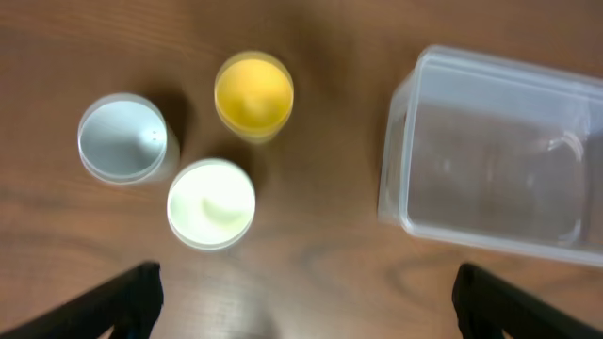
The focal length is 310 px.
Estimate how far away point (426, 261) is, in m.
0.376
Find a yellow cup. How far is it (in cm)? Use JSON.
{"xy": [254, 83], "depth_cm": 33.5}
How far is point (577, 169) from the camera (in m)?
0.414
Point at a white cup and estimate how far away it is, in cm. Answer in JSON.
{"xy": [212, 193], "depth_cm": 34.6}
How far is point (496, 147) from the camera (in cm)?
40.3
